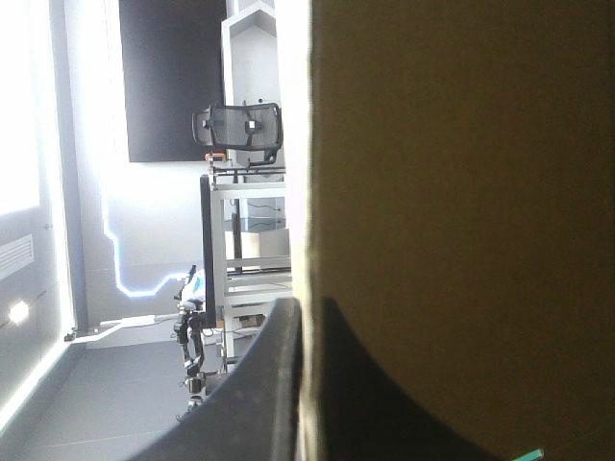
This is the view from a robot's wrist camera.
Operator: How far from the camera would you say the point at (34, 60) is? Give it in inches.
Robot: 165 inches or so.
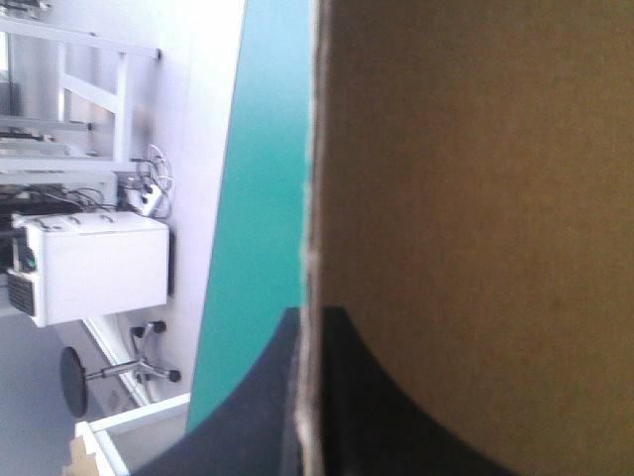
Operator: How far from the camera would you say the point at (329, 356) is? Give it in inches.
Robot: 4 inches or so.
